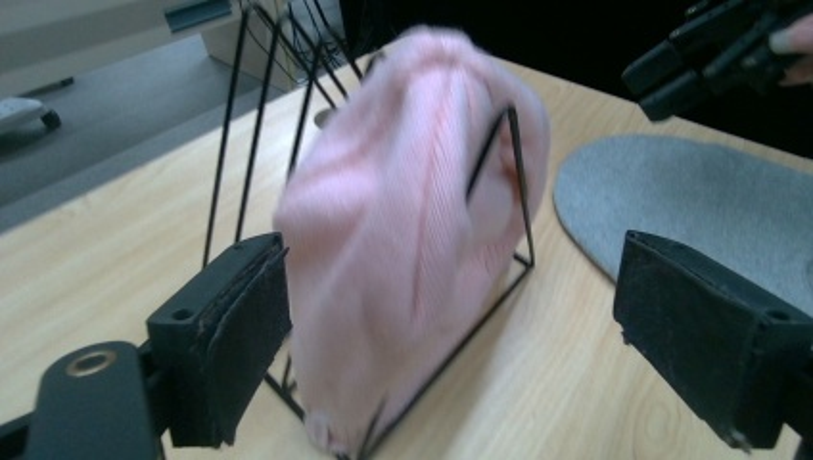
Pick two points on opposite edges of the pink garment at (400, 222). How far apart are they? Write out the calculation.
Physical size ≈ 14.6 cm
Edges: (292, 358), (517, 79)
Size in the image = sqrt((517 - 292)^2 + (358 - 79)^2) = 358 px
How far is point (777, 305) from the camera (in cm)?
6.2
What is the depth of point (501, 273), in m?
0.309
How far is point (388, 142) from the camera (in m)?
0.137
